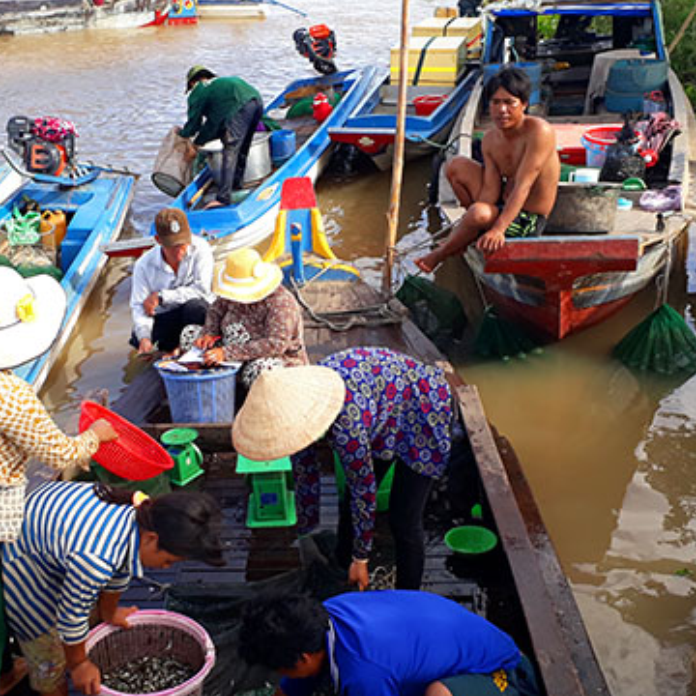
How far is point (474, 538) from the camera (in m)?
3.719
